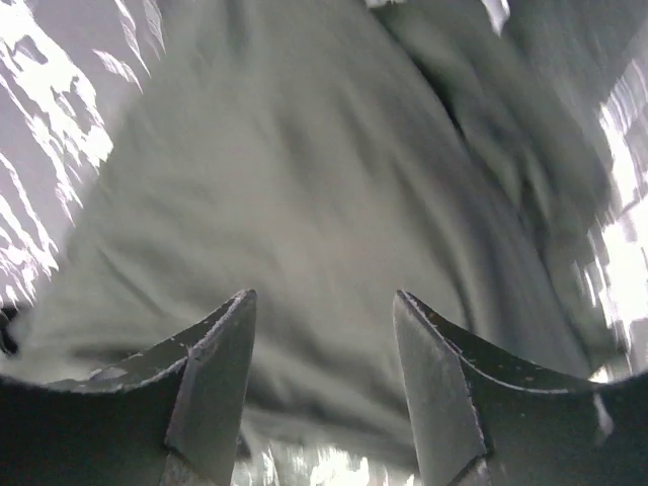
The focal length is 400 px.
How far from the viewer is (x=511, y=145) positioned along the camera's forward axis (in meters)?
0.190

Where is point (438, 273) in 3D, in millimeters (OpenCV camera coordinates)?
(65, 16, 232)

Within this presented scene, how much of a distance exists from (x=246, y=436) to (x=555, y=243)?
0.981ft

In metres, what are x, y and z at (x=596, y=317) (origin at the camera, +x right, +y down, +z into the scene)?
(0.151, 0.039, 0.220)

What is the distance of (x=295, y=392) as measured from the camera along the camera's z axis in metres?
0.311

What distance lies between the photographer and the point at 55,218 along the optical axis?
0.289m

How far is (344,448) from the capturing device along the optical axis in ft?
1.076

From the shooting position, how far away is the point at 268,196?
0.237 meters

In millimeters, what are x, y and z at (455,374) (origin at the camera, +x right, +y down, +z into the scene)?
(26, 26, 80)

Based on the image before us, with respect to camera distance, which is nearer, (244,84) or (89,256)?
(244,84)

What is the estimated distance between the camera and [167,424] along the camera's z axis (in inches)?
2.71

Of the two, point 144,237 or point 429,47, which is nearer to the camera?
point 429,47

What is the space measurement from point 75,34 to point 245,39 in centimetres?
10.3

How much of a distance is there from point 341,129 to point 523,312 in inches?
5.82

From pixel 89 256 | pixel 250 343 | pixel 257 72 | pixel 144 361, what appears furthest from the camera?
pixel 89 256

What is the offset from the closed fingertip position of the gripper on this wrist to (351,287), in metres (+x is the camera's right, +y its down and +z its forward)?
(0.017, 0.006, 0.102)

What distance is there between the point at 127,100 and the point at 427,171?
0.178 m

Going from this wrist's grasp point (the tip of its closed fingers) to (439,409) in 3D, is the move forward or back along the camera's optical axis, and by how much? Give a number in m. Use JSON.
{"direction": "back", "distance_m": 0.058}

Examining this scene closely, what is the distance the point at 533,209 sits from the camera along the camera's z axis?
201 millimetres

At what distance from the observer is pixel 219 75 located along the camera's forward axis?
0.210 metres

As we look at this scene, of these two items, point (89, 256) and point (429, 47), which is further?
point (89, 256)

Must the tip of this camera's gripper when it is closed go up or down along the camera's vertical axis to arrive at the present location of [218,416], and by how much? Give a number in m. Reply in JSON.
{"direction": "down", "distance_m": 0.023}

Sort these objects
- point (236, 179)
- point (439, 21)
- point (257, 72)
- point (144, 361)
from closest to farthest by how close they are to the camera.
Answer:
point (144, 361) → point (439, 21) → point (257, 72) → point (236, 179)

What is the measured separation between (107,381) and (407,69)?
0.177 meters

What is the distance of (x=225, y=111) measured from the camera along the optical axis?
0.219 meters

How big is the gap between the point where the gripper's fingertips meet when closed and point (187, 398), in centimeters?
7.6

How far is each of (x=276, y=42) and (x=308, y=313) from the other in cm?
16.5
